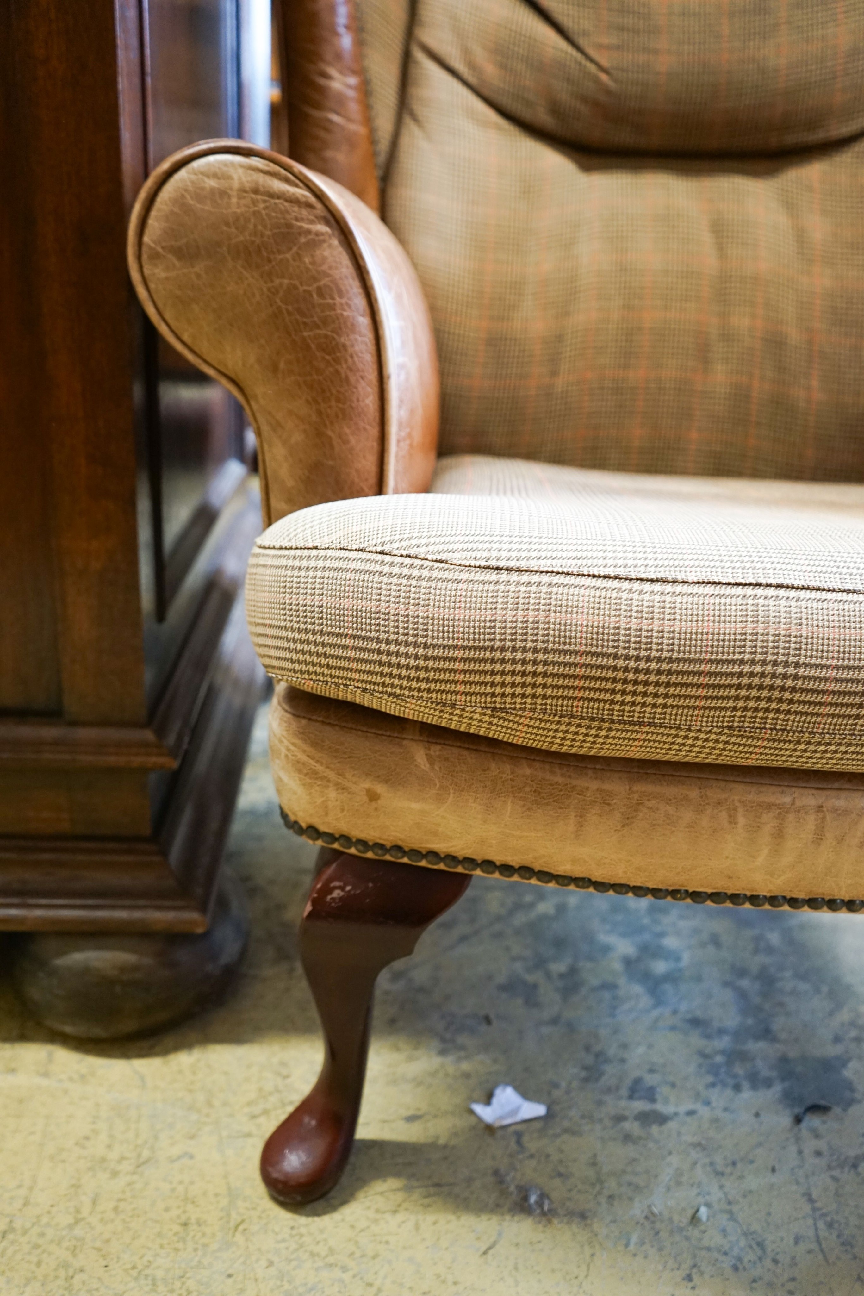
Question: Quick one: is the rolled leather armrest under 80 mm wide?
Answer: Nope.

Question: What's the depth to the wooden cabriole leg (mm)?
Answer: 734 mm.

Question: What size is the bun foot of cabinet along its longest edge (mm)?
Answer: 152 mm.

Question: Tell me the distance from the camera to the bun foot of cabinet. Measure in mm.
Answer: 842 mm.

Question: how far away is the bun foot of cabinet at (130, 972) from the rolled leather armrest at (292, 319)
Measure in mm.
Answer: 441 mm.

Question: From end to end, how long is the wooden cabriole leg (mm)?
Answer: 204 mm.

